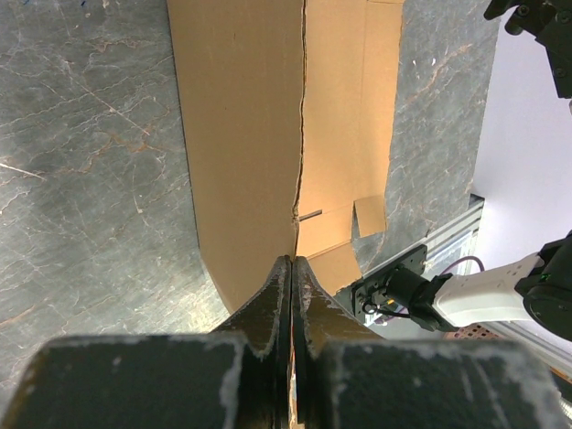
How far does pixel <359, 308> lie from the point of view of this shot?
[A] 621 millimetres [B] 894 millimetres
A
Let me know the depth of pixel <387, 298>.
[A] 656 millimetres [B] 145 millimetres [C] 68 millimetres [D] 309 millimetres
A
Looking at this photo, what's the depth of pixel <437, 175>?
[A] 949 millimetres [B] 641 millimetres
B
Distance, pixel <437, 175> to pixel <486, 226>?
[A] 282 millimetres [B] 134 millimetres
A
